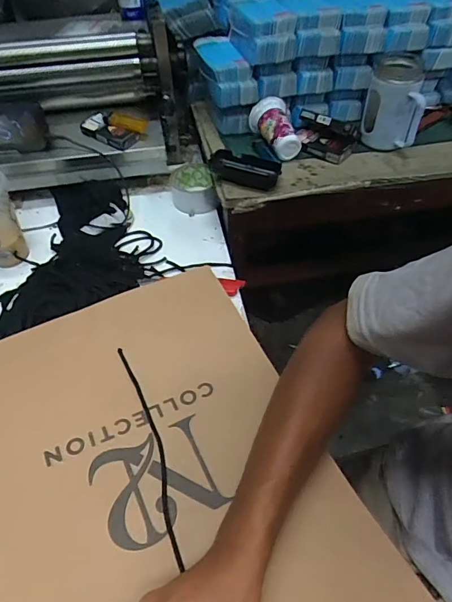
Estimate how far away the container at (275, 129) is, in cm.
70.4
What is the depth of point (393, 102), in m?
0.661
